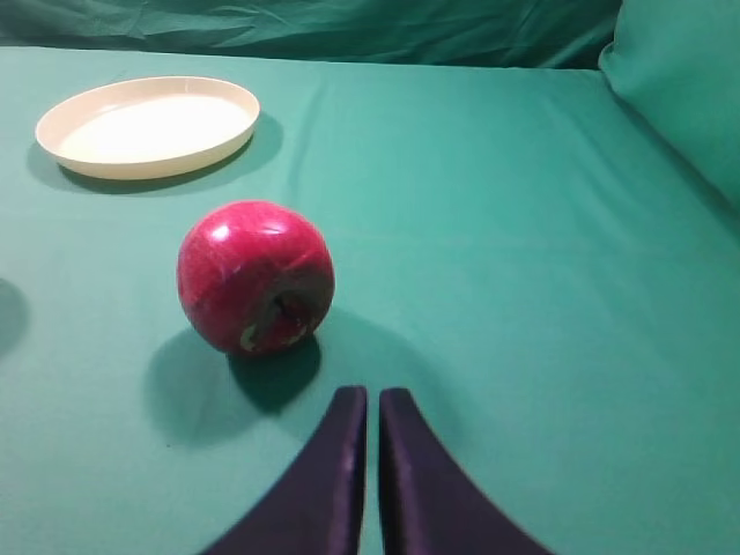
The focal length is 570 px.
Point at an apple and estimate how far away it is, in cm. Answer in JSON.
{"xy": [256, 276], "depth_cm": 26.1}
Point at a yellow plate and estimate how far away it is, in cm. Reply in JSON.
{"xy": [148, 126], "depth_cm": 53.4}
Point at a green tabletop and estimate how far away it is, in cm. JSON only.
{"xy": [520, 231], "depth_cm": 40.4}
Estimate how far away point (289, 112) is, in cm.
56.6
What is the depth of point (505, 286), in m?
0.358
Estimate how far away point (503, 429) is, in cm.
27.5
